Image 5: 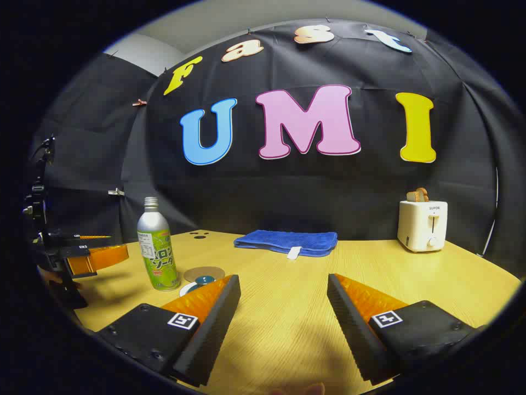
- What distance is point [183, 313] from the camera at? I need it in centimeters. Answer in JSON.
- {"result_cm": 7.5}
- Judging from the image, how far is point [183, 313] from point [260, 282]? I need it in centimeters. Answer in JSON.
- {"result_cm": 30.3}
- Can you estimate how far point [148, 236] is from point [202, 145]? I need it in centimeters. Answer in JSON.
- {"result_cm": 71.2}
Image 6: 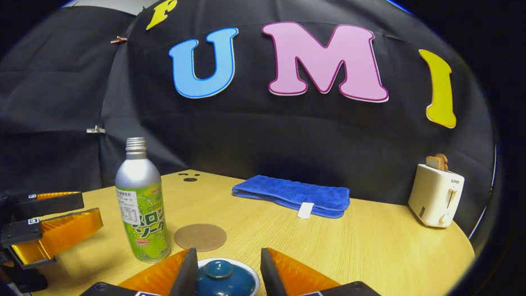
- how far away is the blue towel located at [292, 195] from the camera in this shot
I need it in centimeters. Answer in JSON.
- {"result_cm": 52.3}
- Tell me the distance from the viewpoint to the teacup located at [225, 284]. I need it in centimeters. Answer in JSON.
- {"result_cm": 11.2}
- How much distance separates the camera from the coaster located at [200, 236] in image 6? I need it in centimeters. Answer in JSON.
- {"result_cm": 28.3}
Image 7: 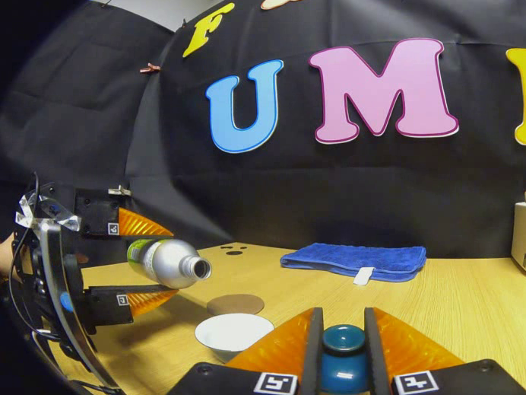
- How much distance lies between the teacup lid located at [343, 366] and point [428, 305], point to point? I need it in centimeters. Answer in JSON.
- {"result_cm": 31.5}
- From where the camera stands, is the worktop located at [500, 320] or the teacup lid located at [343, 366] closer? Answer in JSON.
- {"result": "teacup lid"}
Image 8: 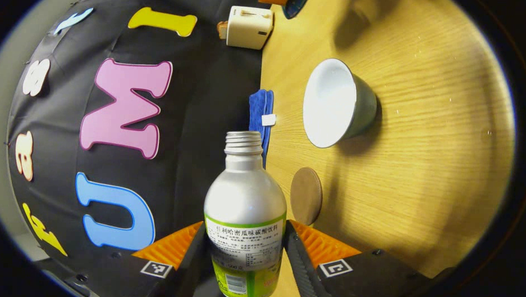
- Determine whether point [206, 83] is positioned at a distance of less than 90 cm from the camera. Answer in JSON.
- {"result": true}
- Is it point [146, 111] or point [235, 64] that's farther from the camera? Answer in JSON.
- {"result": "point [235, 64]"}
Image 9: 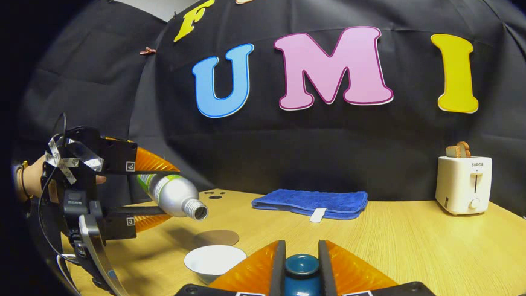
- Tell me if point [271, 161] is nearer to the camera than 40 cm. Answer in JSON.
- {"result": false}
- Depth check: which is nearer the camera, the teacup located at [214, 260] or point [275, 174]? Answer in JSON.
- {"result": "teacup located at [214, 260]"}
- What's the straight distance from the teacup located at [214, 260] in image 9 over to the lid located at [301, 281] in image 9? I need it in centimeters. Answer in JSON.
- {"result_cm": 18.9}
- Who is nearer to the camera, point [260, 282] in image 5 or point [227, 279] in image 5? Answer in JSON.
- {"result": "point [227, 279] in image 5"}
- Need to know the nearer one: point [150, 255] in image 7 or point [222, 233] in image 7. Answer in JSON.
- {"result": "point [150, 255] in image 7"}
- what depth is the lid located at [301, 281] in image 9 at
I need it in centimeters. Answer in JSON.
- {"result_cm": 8.8}
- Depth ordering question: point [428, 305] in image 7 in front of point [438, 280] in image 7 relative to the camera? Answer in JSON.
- {"result": true}
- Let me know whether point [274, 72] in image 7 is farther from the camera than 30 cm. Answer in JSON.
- {"result": true}
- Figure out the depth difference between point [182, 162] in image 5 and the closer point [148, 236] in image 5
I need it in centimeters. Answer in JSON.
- {"result_cm": 67.0}
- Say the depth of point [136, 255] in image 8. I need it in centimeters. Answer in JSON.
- {"result_cm": 6.4}
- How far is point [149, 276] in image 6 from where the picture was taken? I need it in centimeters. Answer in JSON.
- {"result_cm": 6.9}
